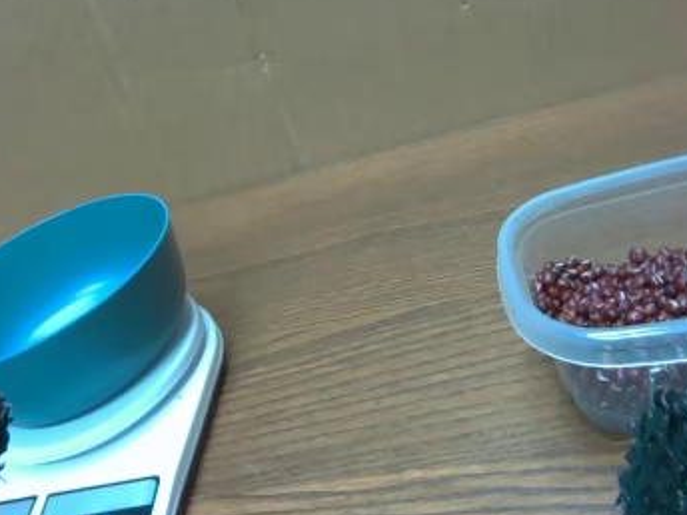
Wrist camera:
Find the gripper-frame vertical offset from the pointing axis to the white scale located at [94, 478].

209 mm down

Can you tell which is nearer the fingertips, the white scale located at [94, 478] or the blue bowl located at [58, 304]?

the white scale

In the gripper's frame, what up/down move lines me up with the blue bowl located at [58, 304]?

196 mm down

